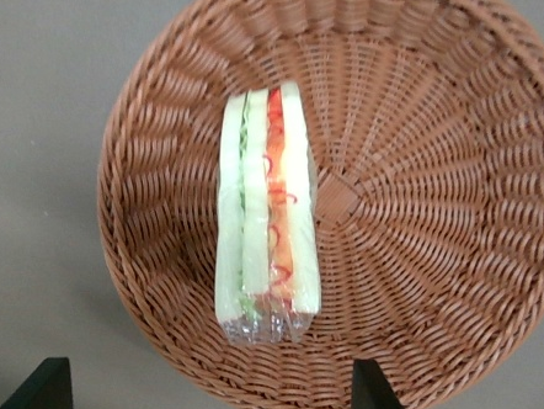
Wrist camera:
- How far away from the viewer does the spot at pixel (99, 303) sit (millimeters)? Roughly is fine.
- 345 millimetres
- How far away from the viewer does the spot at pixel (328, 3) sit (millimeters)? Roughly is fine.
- 288 millimetres
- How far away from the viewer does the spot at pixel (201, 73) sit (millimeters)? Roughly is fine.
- 298 millimetres
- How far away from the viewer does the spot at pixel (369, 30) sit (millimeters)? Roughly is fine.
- 310 millimetres
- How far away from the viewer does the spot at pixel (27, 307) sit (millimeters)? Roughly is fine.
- 342 millimetres
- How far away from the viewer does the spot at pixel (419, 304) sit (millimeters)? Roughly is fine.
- 346 millimetres
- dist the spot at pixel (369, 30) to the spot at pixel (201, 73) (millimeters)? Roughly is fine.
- 111 millimetres
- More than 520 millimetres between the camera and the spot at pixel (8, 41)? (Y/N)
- N
